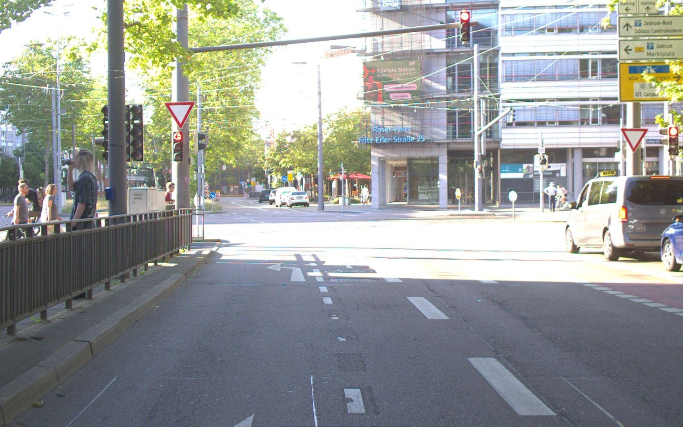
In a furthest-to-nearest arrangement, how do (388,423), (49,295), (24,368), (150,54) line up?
(150,54) → (49,295) → (24,368) → (388,423)

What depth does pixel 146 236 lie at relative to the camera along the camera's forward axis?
19.3m

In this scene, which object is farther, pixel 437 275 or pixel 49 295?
pixel 437 275

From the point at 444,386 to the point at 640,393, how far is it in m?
1.52

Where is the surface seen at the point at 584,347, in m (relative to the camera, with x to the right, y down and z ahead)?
(2.39, 1.33, 11.86)

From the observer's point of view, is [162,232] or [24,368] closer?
[24,368]

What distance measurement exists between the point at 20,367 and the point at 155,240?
36.7ft

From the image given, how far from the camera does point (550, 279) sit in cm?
2066

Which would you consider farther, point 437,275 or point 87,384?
point 437,275

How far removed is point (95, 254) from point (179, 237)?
9.59 m

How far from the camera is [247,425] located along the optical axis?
798cm

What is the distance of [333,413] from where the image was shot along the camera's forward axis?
332 inches

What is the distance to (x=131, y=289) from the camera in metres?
16.7

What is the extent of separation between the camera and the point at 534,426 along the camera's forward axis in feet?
26.3

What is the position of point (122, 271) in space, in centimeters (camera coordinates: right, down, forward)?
(-300, 86, 1685)

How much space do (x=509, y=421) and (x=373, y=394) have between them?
4.56 feet

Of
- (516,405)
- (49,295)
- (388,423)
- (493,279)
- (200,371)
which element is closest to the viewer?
(388,423)

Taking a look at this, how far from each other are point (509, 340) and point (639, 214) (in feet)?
46.9

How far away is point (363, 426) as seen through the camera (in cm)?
794

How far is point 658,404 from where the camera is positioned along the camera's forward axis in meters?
8.84

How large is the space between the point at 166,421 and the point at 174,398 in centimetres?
96

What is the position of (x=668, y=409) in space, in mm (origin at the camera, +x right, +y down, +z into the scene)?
(2340, 1413, 8654)

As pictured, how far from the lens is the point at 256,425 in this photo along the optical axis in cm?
793
